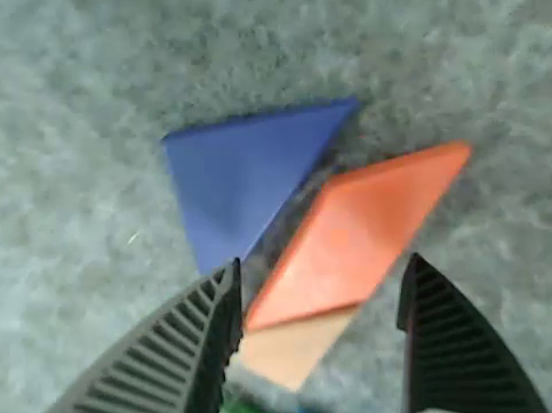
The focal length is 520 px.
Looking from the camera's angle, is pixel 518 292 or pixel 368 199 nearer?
pixel 368 199

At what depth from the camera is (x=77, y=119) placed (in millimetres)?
129

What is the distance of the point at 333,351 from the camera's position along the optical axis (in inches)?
6.07

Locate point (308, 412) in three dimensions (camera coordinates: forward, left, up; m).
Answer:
(0.164, -0.010, -0.065)

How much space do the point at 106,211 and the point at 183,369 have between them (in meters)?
0.06

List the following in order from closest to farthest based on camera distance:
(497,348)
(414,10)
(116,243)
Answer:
(497,348) < (414,10) < (116,243)

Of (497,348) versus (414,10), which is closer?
(497,348)

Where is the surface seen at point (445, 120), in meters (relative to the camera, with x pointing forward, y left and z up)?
(0.129, -0.042, 0.021)

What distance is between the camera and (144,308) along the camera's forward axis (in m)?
0.15

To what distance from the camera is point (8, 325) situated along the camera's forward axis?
15.4 cm

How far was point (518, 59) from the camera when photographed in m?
0.12

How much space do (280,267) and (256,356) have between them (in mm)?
28

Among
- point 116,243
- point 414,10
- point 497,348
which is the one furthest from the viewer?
point 116,243

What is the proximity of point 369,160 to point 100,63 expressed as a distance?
0.229 feet

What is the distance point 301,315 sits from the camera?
138 mm

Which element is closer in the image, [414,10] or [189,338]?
[189,338]

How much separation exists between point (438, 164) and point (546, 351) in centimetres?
7.6

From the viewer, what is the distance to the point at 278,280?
5.29 inches

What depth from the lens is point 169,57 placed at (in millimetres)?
123

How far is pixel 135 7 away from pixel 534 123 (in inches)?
3.95

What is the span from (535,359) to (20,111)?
0.522 ft

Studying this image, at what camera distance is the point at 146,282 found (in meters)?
0.15

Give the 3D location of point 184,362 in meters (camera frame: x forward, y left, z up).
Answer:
(0.090, 0.016, -0.027)
